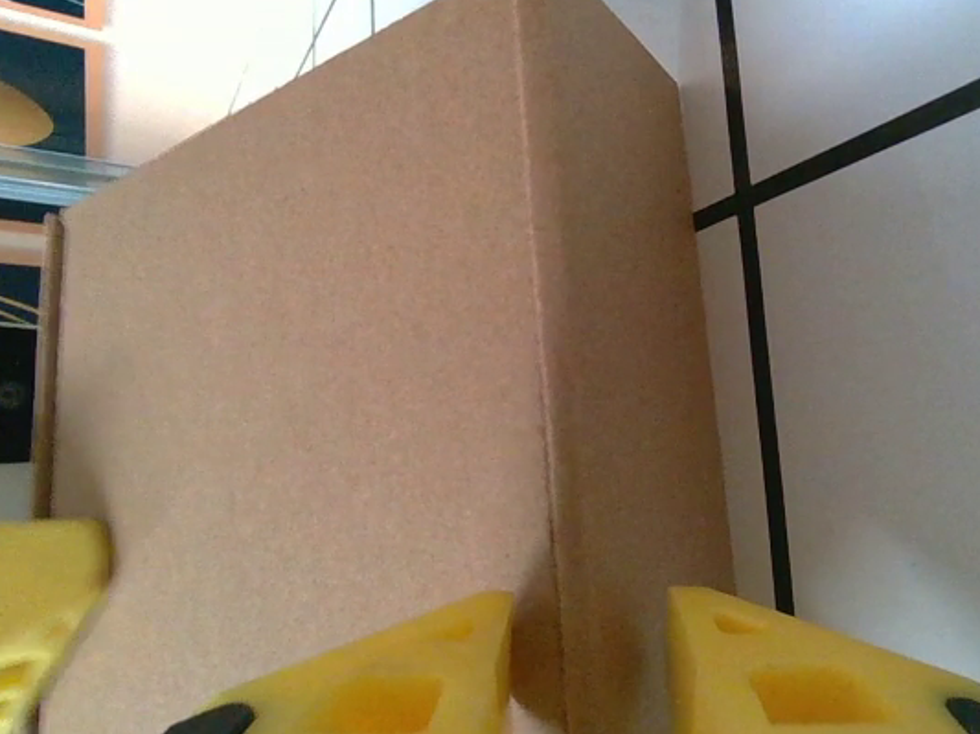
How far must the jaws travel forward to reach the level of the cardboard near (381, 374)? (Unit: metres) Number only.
0.031

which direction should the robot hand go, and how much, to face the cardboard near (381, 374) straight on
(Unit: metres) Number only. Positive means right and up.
(-0.033, 0.020)

